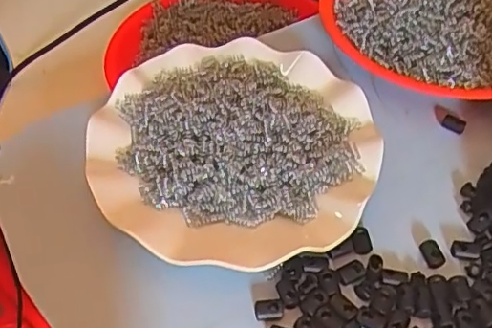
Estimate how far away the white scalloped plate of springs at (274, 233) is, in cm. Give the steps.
Endpoints: (85, 154), (383, 154)
Real size ≈ 19.2 cm
Size in the image = 383 - 85 = 298 px
Focal length ≈ 550 px
Depth = focal length · real size / size in the image = 550 · 19.2 / 298 = 35.4 cm
